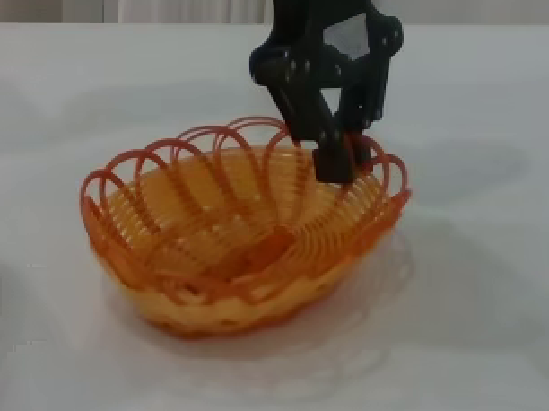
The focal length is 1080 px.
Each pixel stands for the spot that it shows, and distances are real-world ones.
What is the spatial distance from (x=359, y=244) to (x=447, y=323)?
5.3 cm

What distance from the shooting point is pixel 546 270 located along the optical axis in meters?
0.55

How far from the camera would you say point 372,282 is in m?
0.52

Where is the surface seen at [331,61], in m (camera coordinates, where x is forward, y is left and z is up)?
(0.504, -0.026, 0.066)

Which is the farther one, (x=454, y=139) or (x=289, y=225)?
(x=454, y=139)

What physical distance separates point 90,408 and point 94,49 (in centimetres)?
43.5

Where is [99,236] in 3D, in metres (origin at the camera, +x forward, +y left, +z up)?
(0.470, 0.076, -0.013)

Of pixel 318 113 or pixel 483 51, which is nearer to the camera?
pixel 318 113

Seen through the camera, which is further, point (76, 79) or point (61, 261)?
point (76, 79)

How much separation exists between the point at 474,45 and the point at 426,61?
0.06m

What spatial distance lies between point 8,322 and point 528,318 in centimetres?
23.3

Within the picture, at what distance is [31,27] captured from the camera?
0.84 m

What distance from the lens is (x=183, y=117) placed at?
0.69 metres

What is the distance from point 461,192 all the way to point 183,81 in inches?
8.91

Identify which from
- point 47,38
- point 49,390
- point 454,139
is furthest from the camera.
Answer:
point 47,38

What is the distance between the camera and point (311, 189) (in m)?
0.55

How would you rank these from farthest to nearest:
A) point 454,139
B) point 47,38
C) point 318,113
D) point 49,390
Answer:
point 47,38
point 454,139
point 318,113
point 49,390

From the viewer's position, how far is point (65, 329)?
0.46 meters

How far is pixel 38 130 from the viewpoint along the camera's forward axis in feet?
2.15

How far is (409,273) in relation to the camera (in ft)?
1.75

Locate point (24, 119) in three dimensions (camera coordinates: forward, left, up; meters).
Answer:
(0.673, 0.157, 0.054)

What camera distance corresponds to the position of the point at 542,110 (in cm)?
74.9

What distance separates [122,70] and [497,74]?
0.891ft
